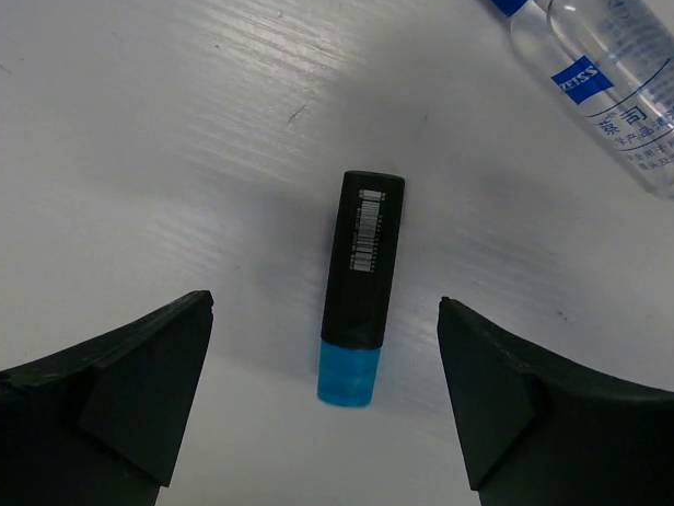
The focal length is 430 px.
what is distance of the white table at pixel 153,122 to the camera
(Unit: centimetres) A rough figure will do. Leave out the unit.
17
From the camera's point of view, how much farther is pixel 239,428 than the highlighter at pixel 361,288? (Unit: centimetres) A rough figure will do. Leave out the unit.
5
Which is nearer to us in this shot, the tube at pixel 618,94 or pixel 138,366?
pixel 138,366
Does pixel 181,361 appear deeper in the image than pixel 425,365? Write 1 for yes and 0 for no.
0
